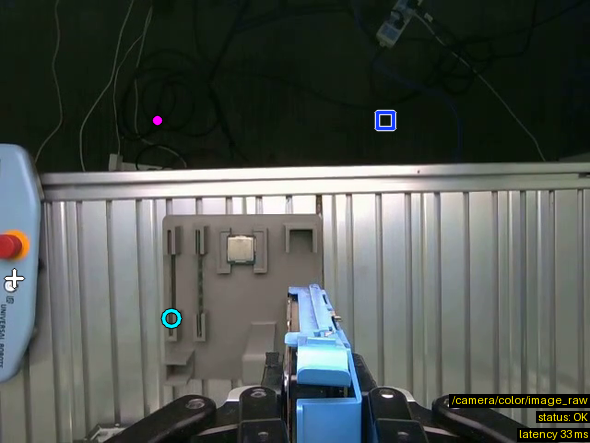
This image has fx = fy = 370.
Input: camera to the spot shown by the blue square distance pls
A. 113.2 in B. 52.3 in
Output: B
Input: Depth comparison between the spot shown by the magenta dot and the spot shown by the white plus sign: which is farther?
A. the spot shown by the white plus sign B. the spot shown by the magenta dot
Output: B
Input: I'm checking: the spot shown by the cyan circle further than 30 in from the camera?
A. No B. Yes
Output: A
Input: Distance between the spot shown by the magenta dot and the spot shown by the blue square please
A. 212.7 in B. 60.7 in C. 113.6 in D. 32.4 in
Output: D
